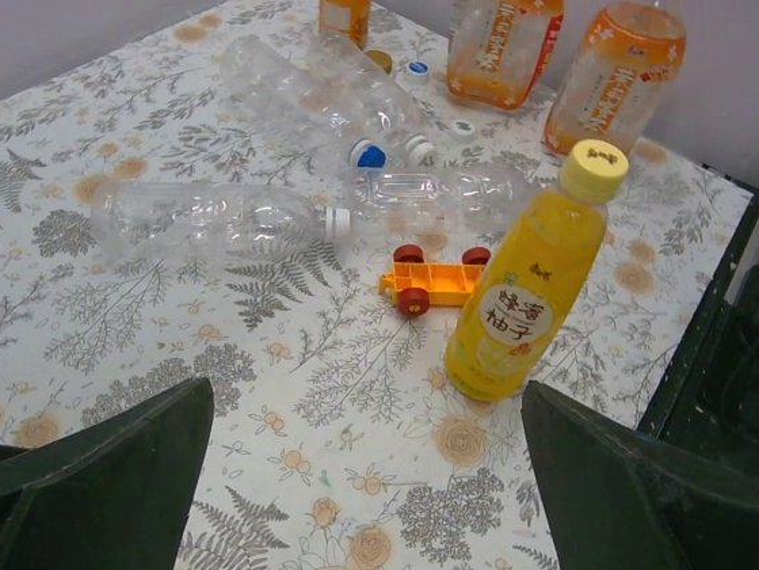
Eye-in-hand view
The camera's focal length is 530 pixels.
Question: Still short of the yellow bottle located at 523,297 after the jaws advance 8 cm straight ahead? True or false?
Answer: true

Question: How far to the side of the end effector does the yellow bottle located at 523,297 lie? Tell me briefly.
Answer: Should be 9.3 cm right.

